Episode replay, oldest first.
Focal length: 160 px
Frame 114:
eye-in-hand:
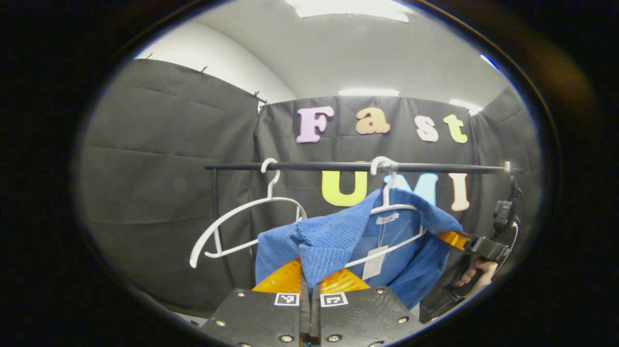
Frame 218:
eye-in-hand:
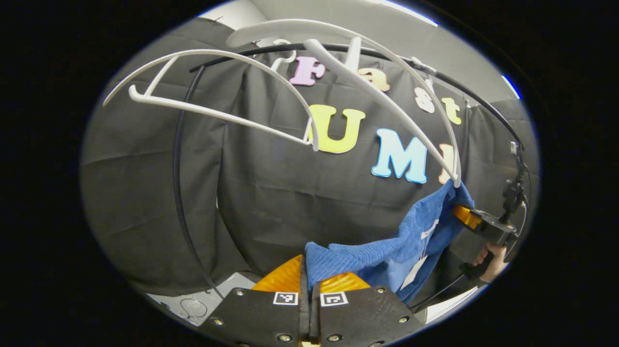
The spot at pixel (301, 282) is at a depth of 7.9 centimetres.
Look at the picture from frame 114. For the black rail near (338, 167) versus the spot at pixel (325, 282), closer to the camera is the spot at pixel (325, 282).
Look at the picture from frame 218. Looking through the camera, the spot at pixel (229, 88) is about 75.9 centimetres away.
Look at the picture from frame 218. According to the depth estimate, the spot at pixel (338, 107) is 81.6 centimetres from the camera.
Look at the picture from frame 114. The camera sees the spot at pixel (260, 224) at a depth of 99.7 centimetres.
